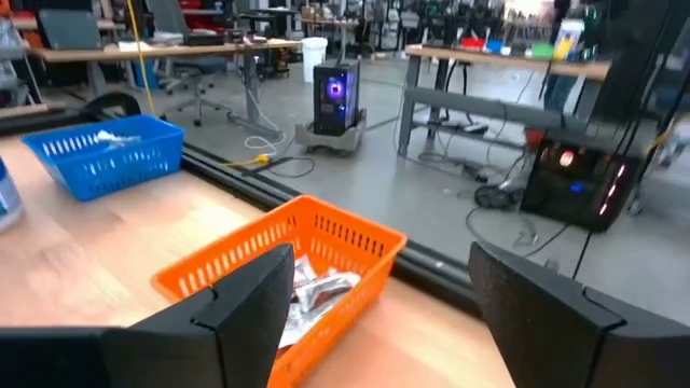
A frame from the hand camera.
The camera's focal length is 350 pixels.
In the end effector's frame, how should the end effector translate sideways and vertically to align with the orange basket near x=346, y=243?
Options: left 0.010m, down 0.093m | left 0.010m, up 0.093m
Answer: left 0.010m, down 0.093m
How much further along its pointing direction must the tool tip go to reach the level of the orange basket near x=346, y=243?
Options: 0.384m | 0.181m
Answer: 0.181m
